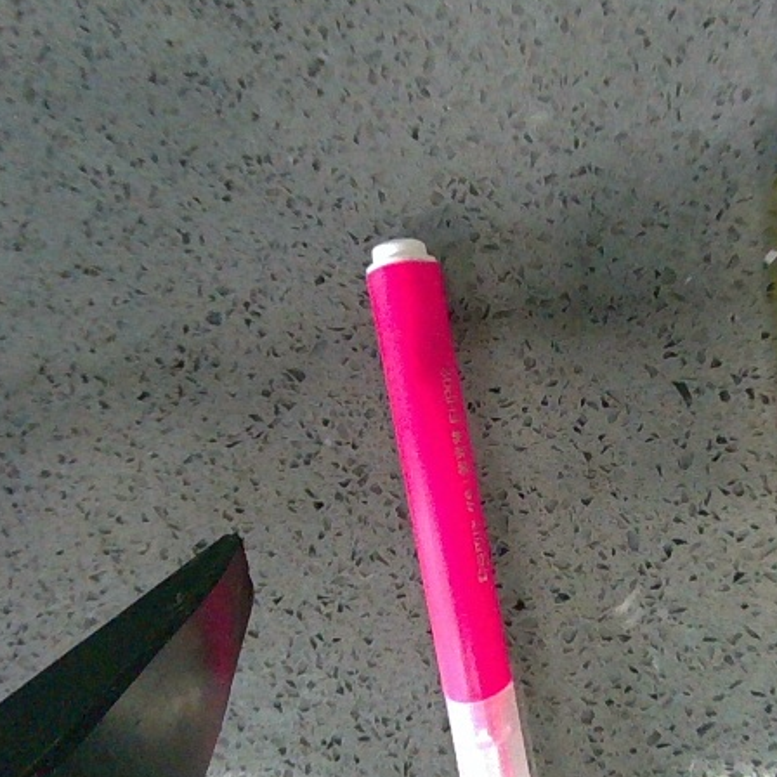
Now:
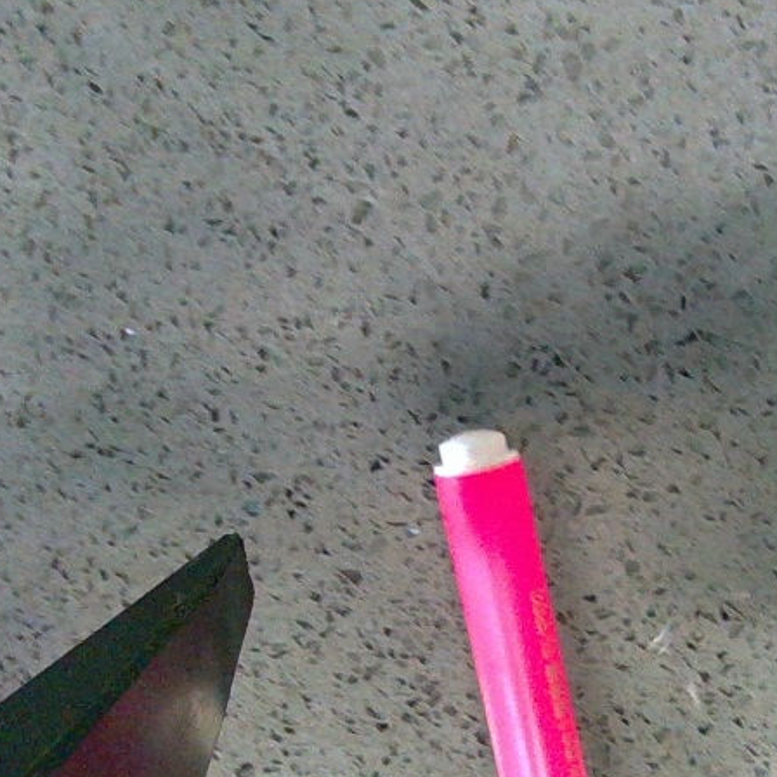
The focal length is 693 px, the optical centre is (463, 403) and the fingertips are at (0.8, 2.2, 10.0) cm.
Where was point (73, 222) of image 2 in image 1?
[69, 74]
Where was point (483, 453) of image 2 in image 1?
[406, 254]
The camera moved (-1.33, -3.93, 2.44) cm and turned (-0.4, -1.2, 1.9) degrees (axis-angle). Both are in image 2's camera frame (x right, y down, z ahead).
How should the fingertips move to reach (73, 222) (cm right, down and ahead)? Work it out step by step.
Same point in image 1: (69, 74)
Lens distortion: small
Corrected for the turn = (69, 74) rotated by (0.4, 1.2, -1.9) degrees = (76, 85)
Shift in y = 85 - 222 = -137 px
Pixels from centre = 85 - 403 = -318 px
Depth = (focal length × move down - pixels from centre × move ahead) / shift = (693 × (-3.93) - (-318) × 2.44) / (-137) = (-2723.49 - (-775.92)) / (-137) = -1947.57 / (-137) = 14.2 cm
Right of the camera = (x - centre x) × depth / focal length = (73 - 463) × 14.2 / 693 = -8.0 cm
Down from the camera = (y - centre y) × depth / focal length = (222 - 403) × 14.2 / 693 = -3.7 cm
From the fingertips = (right, down, depth) - fingertips = (-8.0, -3.7, 14.2) - (0.8, 2.2, 10.0) = (-8.8, -5.9, 4.2) cm
Would closing now pinch that exact spot? no
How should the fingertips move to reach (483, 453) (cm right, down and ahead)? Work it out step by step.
Same point in image 1: (406, 254)
Lens distortion: small
Corrected for the turn = (406, 254) rotated by (0.4, 1.2, -1.9) degrees = (416, 251)
Shift in y = 251 - 453 = -202 px
Pixels from centre = 251 - 403 = -152 px
Depth = (focal length × move down - pixels from centre × move ahead) / shift = (693 × (-3.93) - (-152) × 2.44) / (-202) = (-2723.49 - (-370.88)) / (-202) = -2352.61 / (-202) = 11.6 cm
Right of the camera = (x - centre x) × depth / focal length = (483 - 463) × 11.6 / 693 = 0.3 cm
Down from the camera = (y - centre y) × depth / focal length = (453 - 403) × 11.6 / 693 = 0.8 cm
From the fingertips = (right, down, depth) - fingertips = (0.3, 0.8, 11.6) - (0.8, 2.2, 10.0) = (-0.5, -1.4, 1.6) cm
Would closing now pinch that exact spot? no
